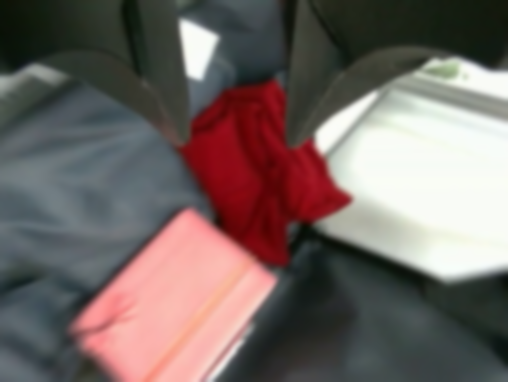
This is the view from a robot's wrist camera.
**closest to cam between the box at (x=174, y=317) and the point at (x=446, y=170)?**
box at (x=174, y=317)

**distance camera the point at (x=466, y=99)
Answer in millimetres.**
775

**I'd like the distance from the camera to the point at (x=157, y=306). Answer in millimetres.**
408

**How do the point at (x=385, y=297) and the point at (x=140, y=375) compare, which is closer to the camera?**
point at (x=140, y=375)

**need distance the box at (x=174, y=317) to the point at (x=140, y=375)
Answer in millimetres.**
65

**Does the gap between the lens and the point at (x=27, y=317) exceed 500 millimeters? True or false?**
False

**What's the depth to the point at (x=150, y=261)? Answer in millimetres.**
427

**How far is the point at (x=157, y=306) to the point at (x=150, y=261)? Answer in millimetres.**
50

